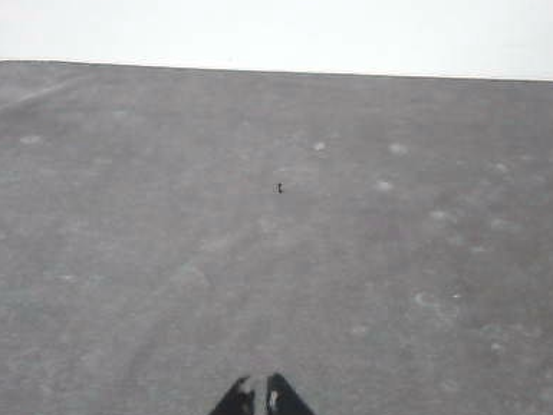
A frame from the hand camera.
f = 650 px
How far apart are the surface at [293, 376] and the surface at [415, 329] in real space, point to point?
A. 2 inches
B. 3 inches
B. 3 inches
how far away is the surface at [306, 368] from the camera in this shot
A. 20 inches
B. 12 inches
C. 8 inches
B. 12 inches
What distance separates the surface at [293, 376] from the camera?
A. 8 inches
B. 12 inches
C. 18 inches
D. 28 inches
B. 12 inches
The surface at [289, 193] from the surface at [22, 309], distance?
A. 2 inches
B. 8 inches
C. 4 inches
B. 8 inches
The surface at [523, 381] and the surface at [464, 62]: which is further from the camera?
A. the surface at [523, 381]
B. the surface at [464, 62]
B. the surface at [464, 62]
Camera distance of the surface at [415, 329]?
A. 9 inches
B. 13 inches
B. 13 inches
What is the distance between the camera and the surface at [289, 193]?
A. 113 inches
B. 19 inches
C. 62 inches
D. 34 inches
B. 19 inches
